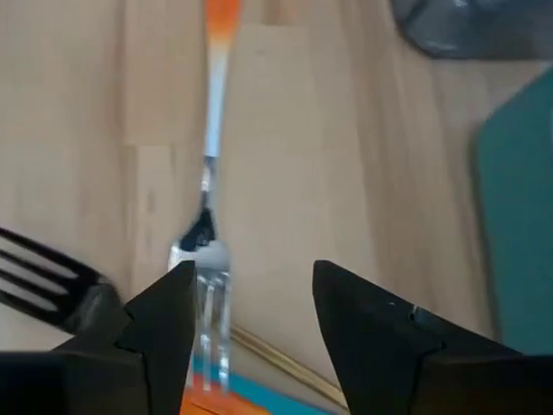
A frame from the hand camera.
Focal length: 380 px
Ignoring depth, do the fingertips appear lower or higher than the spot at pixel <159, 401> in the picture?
The fingertips are higher in the picture.
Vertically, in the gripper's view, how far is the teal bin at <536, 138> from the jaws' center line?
It's 3.0 centimeters up.
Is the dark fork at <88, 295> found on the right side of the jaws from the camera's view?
no
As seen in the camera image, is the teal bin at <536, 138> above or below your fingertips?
In the camera image, the teal bin at <536, 138> is above the fingertips.
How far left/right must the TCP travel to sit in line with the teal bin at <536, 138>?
Around 11.4 centimeters to the right.
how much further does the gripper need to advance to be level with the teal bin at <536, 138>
Something like 5.4 centimeters.
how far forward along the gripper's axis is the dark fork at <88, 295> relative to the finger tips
Around 2.8 centimeters forward.
